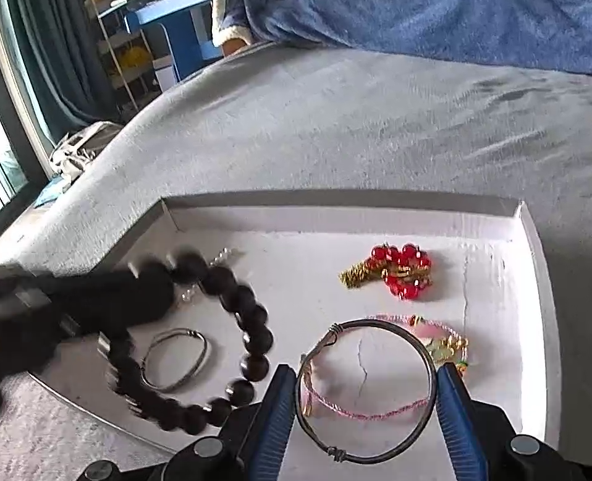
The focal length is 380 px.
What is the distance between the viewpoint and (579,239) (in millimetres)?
221

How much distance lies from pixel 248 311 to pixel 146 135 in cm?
51.8

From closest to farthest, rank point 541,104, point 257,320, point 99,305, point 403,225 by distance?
point 99,305
point 257,320
point 403,225
point 541,104

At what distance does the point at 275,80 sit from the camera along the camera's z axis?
68.9 centimetres

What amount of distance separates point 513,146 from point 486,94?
166 mm

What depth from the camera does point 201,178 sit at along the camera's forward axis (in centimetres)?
41.7

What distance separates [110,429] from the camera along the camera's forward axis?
192 mm

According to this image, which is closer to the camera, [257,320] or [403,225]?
[257,320]

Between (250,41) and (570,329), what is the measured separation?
96.9 cm

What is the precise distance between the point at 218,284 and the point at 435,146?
302 millimetres

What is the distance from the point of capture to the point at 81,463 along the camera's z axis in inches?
6.96

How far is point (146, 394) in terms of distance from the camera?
0.128 meters

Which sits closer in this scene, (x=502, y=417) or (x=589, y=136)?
(x=502, y=417)

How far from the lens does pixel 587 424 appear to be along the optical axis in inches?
4.92

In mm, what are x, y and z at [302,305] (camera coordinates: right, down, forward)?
(4, 40, 231)

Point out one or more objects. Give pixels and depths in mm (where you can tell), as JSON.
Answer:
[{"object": "blue blanket", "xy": [523, 7], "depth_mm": 596}, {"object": "silver ring bracelet", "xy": [177, 360]}, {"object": "pink cord bracelet", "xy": [368, 409]}, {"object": "white tray", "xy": [544, 310], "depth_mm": 148}]

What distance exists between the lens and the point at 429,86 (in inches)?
20.39

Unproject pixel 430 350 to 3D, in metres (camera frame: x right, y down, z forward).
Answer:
(0.068, 0.056, 0.180)
